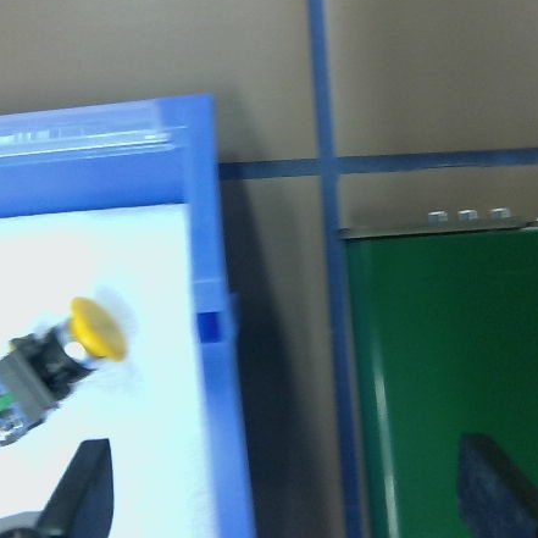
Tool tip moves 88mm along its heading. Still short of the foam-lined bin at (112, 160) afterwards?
yes
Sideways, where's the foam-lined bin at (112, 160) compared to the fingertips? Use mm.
left 71
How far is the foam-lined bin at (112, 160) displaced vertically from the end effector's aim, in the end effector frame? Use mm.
up 86
